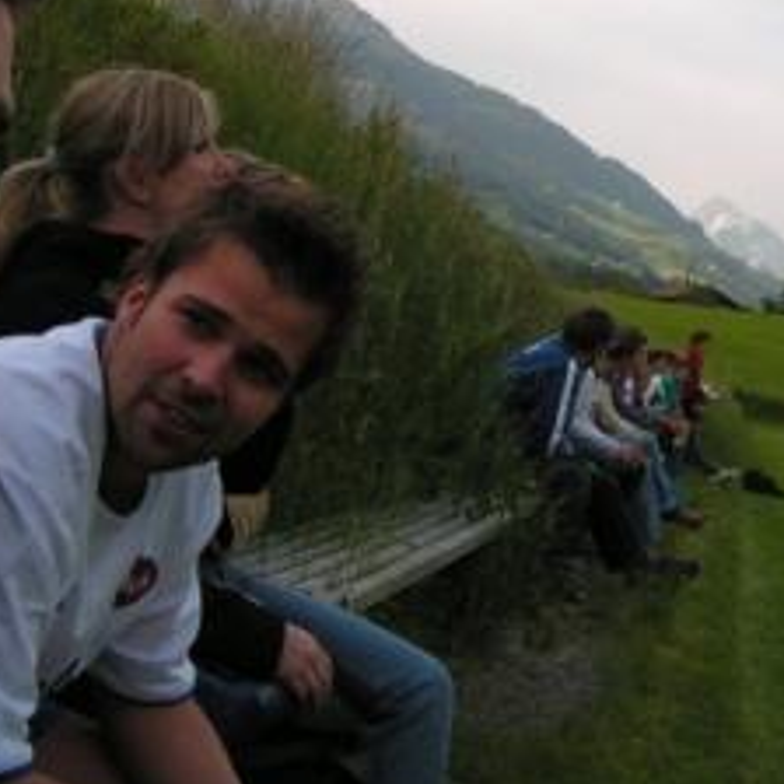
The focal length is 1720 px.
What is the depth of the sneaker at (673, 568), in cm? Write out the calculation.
Edge pixels: (645, 562), (700, 572)
True span across the line of sight ≈ 26.8 cm
Span in pixels = sqrt((700 - 645)^2 + (572 - 562)^2) = 56 px
Distance from the camera = focal length * true span / span in pixels = 1720 * 26.8 / 56 = 823.1 cm
